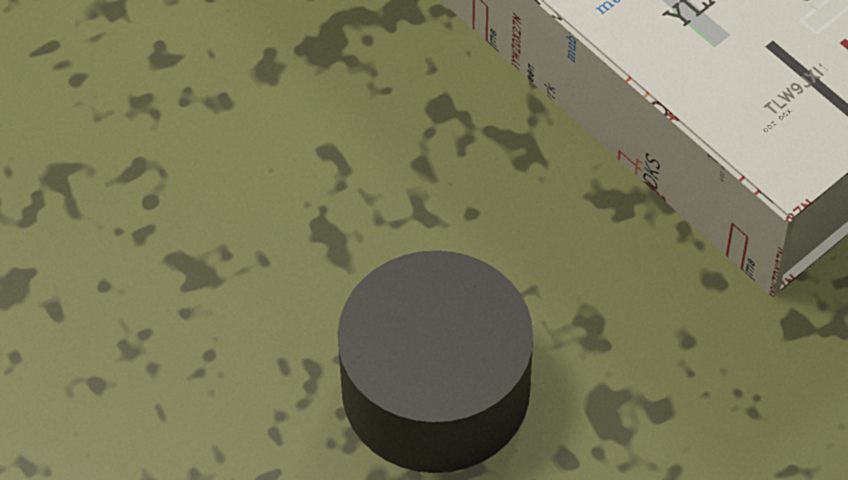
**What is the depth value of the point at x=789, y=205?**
Approximately 54.0 centimeters.

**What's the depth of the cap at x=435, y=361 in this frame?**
Approximately 53.2 centimeters.

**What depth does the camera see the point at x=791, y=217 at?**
Approximately 53.9 centimeters.

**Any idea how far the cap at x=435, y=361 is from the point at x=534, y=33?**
Approximately 8.4 centimeters.

